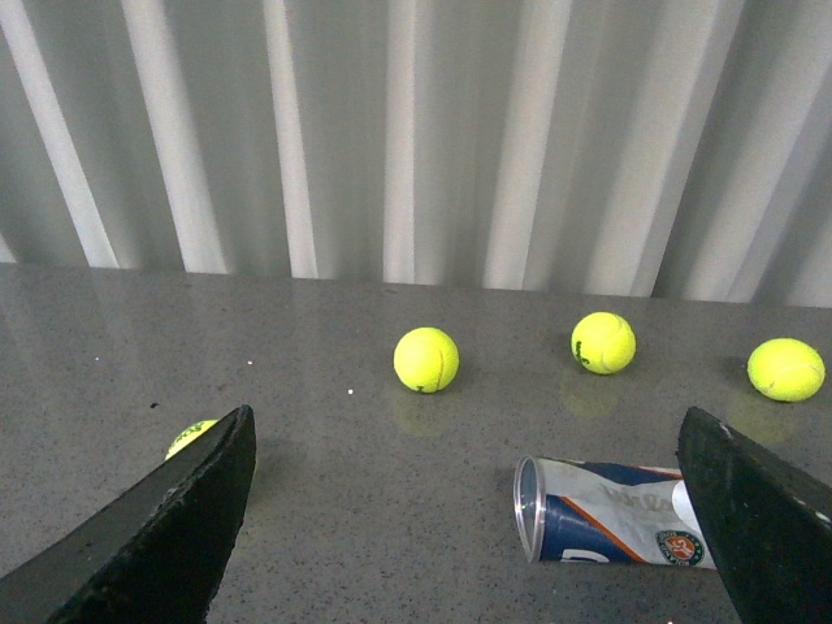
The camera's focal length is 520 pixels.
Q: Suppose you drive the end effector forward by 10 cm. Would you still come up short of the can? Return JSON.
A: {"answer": true}
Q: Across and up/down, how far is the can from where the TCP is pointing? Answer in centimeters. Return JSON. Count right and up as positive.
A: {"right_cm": 10.5, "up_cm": -22.3}
